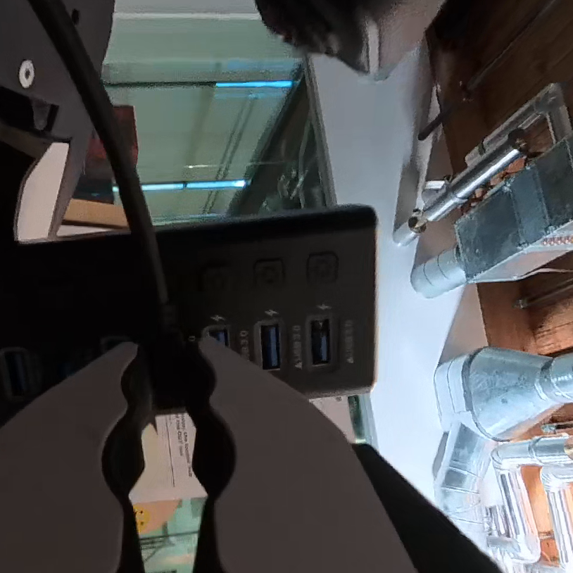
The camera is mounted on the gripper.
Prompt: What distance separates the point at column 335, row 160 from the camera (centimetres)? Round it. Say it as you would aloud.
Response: Three hundred fifty-four centimetres.

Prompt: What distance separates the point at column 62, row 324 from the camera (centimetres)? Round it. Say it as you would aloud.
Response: Thirteen centimetres.

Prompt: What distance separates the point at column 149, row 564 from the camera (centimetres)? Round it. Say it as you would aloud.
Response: Four hundred forty-seven centimetres.

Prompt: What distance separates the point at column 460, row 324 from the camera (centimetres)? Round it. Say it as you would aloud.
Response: Three hundred forty-three centimetres.

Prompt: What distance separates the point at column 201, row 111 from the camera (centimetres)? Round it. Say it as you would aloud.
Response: Five hundred two centimetres.

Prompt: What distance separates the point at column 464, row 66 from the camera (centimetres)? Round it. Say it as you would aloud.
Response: Four hundred four centimetres.

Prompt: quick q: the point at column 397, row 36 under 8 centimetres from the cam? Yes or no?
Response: No.

